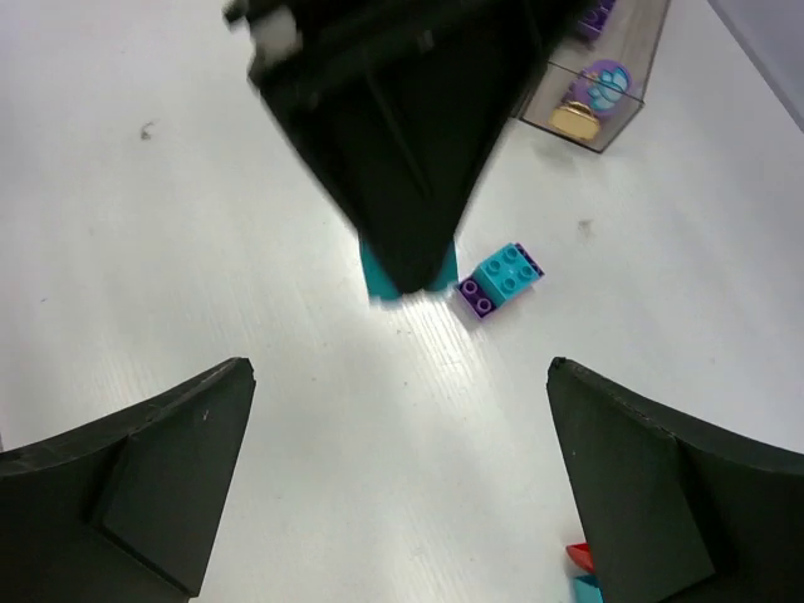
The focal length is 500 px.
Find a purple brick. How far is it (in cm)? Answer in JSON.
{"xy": [470, 289], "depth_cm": 35.4}
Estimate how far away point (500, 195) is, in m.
0.400
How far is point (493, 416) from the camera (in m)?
0.344
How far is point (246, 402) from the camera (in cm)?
14.9
